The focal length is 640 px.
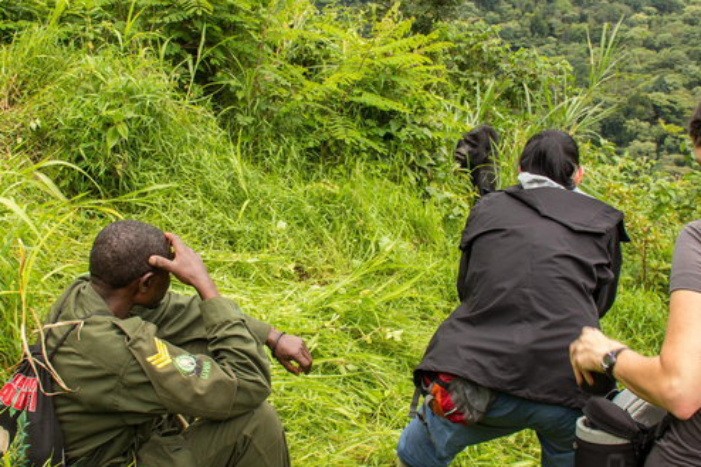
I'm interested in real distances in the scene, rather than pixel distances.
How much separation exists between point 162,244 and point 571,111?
17.6 ft

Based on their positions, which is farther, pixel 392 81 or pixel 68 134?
pixel 392 81

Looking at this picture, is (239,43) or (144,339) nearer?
(144,339)

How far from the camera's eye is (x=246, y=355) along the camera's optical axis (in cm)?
210

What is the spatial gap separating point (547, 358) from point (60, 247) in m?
2.28

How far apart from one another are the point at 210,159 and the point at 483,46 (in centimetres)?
452

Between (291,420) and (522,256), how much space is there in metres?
1.27

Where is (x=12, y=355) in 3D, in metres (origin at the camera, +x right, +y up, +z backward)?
(-1.20, -0.43, -2.28)

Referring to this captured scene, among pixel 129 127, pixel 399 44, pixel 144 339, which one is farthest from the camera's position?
pixel 399 44

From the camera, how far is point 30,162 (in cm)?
345

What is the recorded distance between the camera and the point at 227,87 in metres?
5.03

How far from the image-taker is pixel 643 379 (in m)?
1.53

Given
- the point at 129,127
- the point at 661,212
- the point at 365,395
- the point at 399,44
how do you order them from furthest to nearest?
the point at 661,212 → the point at 399,44 → the point at 129,127 → the point at 365,395

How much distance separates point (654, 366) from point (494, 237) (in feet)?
3.24

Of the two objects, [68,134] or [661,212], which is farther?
[661,212]

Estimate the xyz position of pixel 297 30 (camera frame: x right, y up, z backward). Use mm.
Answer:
(-395, 1505, -4780)

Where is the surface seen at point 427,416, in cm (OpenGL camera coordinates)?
(29, -69, -242)

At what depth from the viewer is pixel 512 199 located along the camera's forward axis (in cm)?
252

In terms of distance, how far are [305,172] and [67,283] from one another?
2.31 meters

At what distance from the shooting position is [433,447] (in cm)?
247

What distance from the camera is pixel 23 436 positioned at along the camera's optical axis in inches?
73.5

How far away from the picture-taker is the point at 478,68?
774 centimetres

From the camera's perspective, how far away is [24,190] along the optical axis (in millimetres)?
3544
